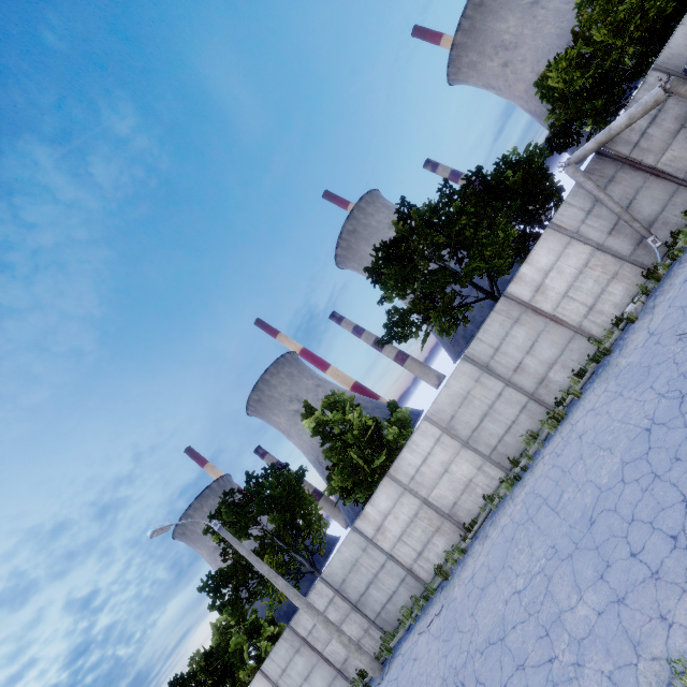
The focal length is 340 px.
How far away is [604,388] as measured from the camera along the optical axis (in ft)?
33.6

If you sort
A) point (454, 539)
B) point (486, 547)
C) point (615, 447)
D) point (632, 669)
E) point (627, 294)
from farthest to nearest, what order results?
point (454, 539) > point (627, 294) > point (486, 547) > point (615, 447) > point (632, 669)

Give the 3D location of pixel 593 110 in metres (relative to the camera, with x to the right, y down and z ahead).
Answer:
(11.61, -10.86, 15.98)

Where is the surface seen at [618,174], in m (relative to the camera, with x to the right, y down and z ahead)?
(9.71, -5.96, 12.12)

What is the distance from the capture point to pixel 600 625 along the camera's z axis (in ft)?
18.8

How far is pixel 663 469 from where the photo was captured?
641 centimetres

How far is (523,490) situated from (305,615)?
37.7ft

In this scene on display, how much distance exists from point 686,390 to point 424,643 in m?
10.8

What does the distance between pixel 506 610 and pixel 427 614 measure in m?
5.36

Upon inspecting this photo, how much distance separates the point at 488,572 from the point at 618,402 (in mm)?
6108

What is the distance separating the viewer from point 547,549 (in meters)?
8.21

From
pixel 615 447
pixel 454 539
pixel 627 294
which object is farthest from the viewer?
pixel 454 539

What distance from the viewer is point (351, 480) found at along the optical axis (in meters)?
15.4

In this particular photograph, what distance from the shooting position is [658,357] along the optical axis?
8633 millimetres

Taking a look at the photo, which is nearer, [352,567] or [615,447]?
[615,447]

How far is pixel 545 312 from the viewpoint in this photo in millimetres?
12820

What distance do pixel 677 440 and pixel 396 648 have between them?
12.7 metres

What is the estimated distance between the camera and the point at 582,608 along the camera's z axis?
20.6 feet

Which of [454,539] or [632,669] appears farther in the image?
[454,539]

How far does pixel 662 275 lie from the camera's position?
11.0m

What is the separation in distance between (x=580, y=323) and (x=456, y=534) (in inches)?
368

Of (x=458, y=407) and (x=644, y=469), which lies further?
(x=458, y=407)

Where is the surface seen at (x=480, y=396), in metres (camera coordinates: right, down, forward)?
(5.35, 2.08, 13.42)
